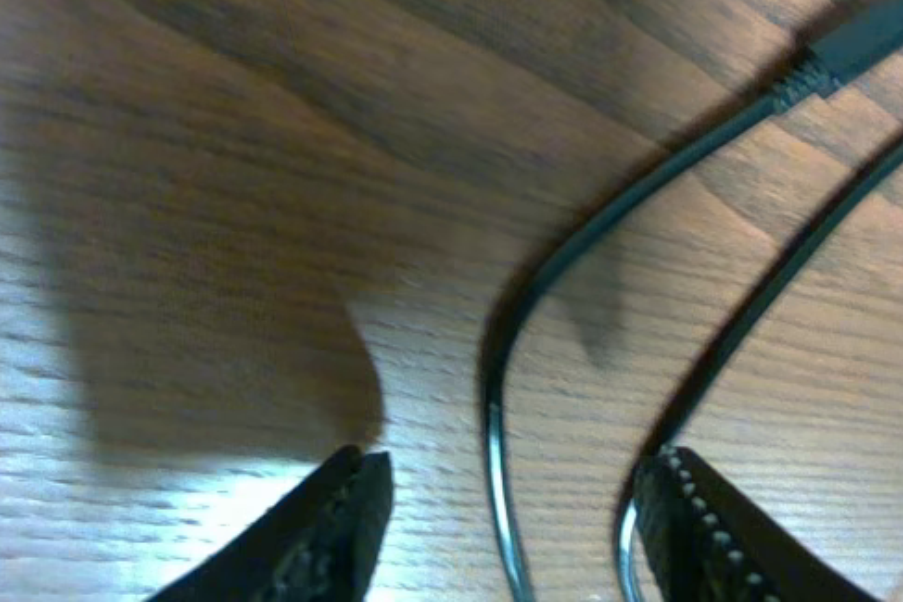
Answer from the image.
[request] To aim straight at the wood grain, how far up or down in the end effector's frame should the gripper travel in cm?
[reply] 5.3 cm up.
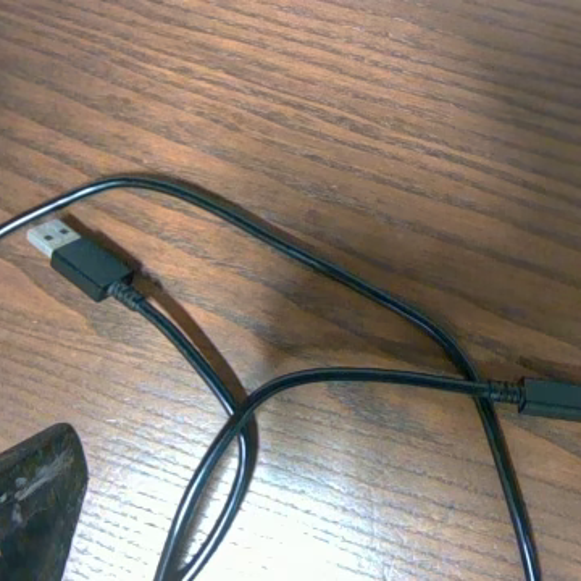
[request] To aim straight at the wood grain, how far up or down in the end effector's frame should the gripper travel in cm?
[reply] 3.8 cm up.
